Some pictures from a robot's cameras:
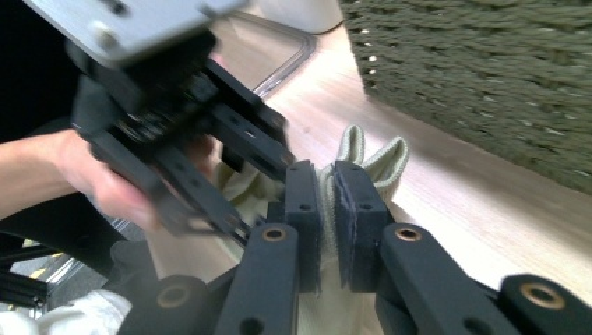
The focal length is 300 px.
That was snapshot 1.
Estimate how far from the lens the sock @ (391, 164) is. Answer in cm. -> 13.6 centimetres
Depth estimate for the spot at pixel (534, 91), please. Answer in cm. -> 12.1 centimetres
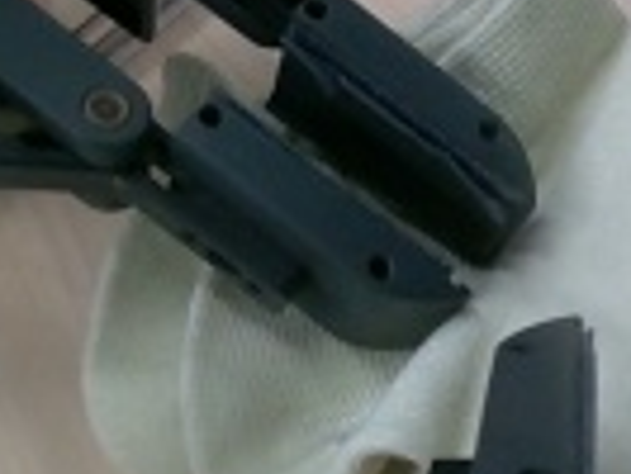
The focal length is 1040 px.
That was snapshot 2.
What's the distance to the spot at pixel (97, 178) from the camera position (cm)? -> 13.6 centimetres
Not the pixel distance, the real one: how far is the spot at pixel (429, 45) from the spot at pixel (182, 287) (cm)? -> 5.1 centimetres
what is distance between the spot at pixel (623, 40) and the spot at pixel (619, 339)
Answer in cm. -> 6.0 centimetres
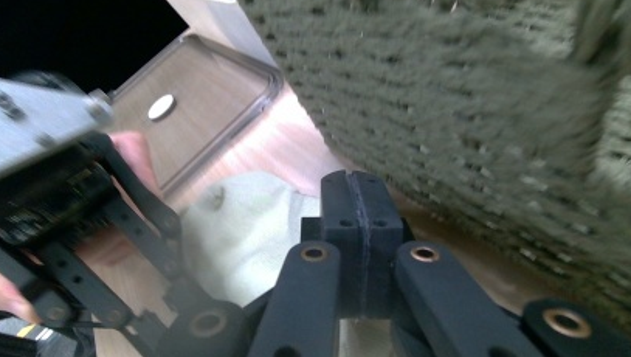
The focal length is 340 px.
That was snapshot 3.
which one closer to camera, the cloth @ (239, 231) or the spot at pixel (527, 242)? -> the spot at pixel (527, 242)
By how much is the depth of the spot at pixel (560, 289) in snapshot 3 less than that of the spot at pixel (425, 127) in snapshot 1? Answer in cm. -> 6.8 centimetres
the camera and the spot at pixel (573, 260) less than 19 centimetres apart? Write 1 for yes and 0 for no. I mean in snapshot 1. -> 1
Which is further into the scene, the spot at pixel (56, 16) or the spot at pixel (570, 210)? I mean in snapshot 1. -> the spot at pixel (570, 210)
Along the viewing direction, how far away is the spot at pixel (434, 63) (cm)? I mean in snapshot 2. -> 14.5 centimetres
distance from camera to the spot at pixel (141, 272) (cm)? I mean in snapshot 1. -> 32.4 centimetres
